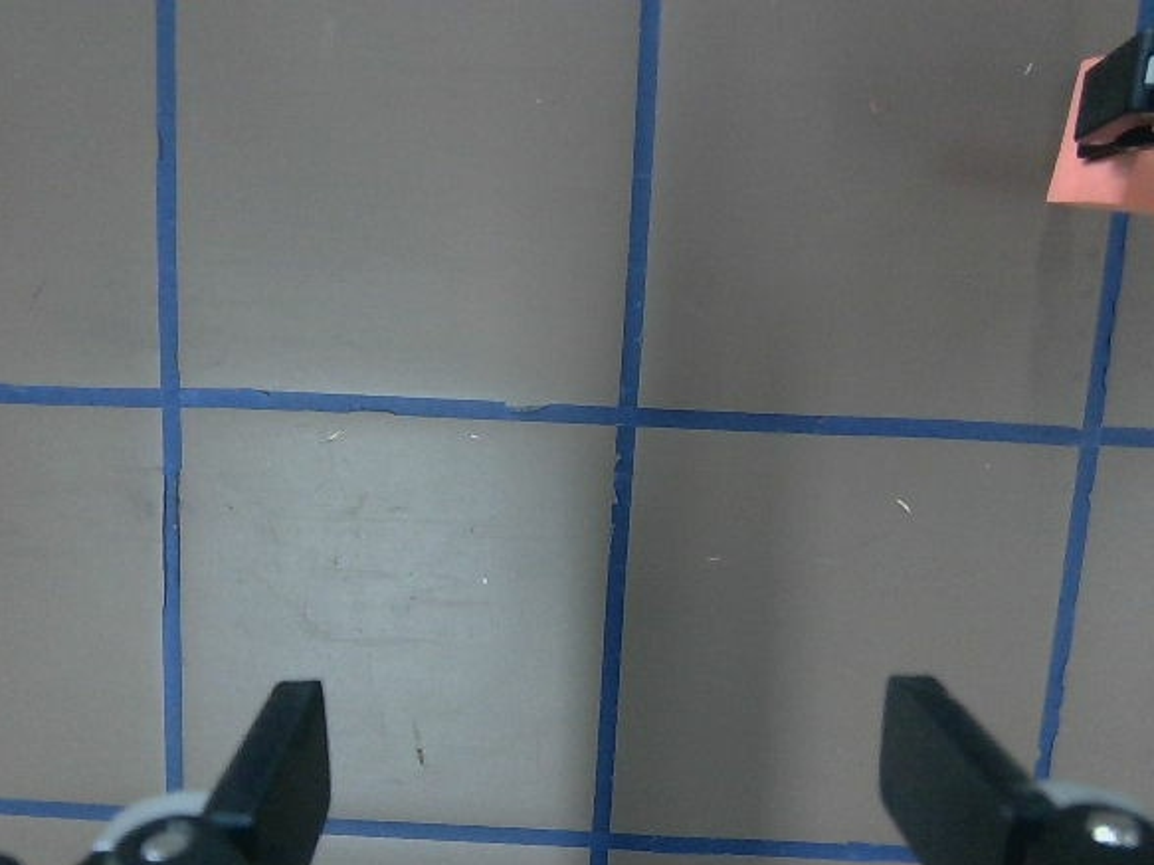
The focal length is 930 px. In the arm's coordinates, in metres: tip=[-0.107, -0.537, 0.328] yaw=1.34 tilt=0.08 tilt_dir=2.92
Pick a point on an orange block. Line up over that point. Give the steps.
Orange block: pixel (1117, 183)
Going straight down, the gripper lands at: (573, 466)
Gap right in the picture ≈ 0.226 m
Gap up in the picture ≈ 0.127 m
Picture right, in the arm's axes = (cos(yaw), sin(yaw)) = (cos(1.34), sin(1.34)) = (0.229, 0.973)
Picture up, in the arm's axes = (-sin(yaw), cos(yaw)) = (-0.973, 0.229)
Move = gap right × picture right + gap up × picture up = 0.226 × (0.229, 0.973) + 0.127 × (-0.973, 0.229) = (-0.072, 0.249) m
Goal = tip + move = (-0.107, -0.537) + (-0.072, 0.249) = (-0.179, -0.288) m
Distance to move = √((-0.072)² + 0.249²) = 0.259 m
Already lined up (within 0.02 m)? 0.259 ≥ 0.02, so no
